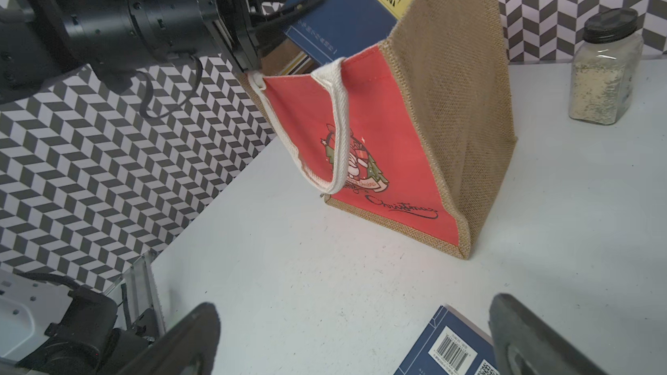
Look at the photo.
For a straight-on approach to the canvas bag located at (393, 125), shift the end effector 5 cm right and 1 cm up.
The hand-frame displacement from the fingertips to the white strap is 0 cm left, 5 cm up and 15 cm forward.
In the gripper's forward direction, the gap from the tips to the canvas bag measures 14 cm.
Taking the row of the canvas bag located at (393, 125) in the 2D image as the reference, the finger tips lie below it.
